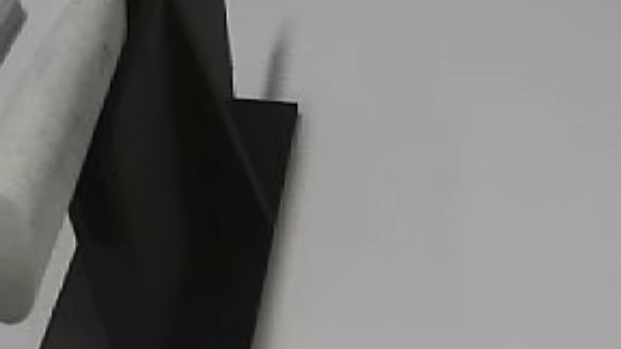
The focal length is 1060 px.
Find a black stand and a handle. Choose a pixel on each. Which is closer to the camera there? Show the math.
Black stand: pixel (175, 156), depth ≈ 38.4 cm
Handle: pixel (46, 134), depth ≈ 26.8 cm
Comparison: 26.8 < 38.4
Closer to the camera: handle
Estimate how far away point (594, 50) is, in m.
0.529
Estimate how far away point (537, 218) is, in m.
0.455
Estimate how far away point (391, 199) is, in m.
0.460
